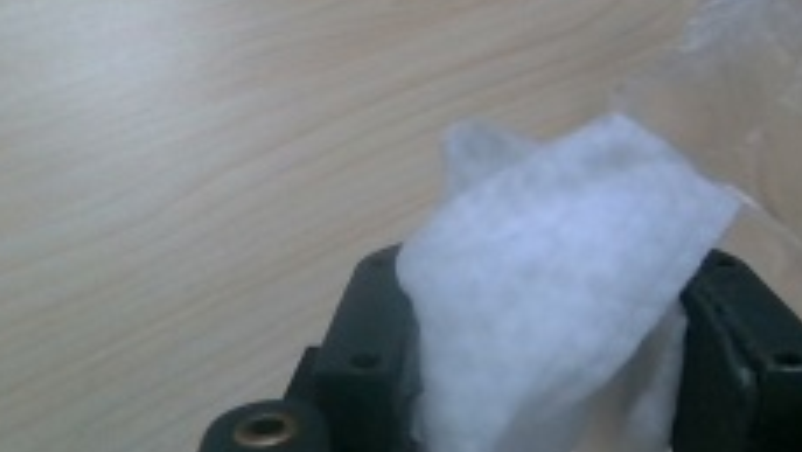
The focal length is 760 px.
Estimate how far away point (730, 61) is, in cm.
25.5
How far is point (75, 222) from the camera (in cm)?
22.6
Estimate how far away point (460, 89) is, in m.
0.306
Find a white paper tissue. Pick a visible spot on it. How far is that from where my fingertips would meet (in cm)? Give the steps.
Where the fingertips would meet: pixel (538, 306), depth ≈ 11.4 cm
White paper tissue: pixel (548, 264), depth ≈ 8.6 cm
Forward = object depth - fingertip depth = 8.6 - 11.4 = -2.8 cm
Right of the fingertips ≈ -0.1 cm
Down from the fingertips ≈ -0.7 cm
Distance = √(forward² + right² + down²) = √((-2.8)² + (-0.1)² + (-0.7)²) = 2.9 cm
